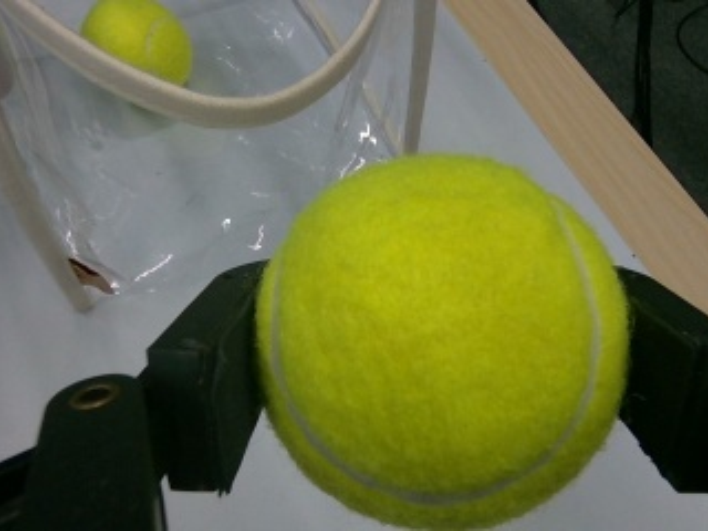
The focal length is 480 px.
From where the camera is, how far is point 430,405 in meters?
0.066

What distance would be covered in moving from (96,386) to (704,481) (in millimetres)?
90

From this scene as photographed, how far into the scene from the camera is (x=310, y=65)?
0.385m

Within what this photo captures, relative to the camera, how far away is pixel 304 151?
354mm

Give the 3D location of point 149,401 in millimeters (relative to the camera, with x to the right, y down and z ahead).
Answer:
(-29, 19, 69)

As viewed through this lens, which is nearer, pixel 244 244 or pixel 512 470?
pixel 512 470

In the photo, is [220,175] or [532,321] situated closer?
[532,321]

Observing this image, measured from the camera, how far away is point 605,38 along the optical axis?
4.300 ft

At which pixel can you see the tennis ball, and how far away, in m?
(441, 332), 0.066 m

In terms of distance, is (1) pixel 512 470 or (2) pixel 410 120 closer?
(1) pixel 512 470

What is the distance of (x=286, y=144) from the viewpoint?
355 mm

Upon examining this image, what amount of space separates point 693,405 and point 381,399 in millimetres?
46

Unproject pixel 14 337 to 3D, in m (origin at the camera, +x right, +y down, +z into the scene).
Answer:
(-0.200, 0.043, 0.296)

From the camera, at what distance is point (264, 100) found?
0.120 meters

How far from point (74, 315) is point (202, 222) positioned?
94 millimetres

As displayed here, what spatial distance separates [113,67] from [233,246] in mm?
210

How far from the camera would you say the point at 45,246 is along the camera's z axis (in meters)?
0.236

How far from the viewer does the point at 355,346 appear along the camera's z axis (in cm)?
6.9
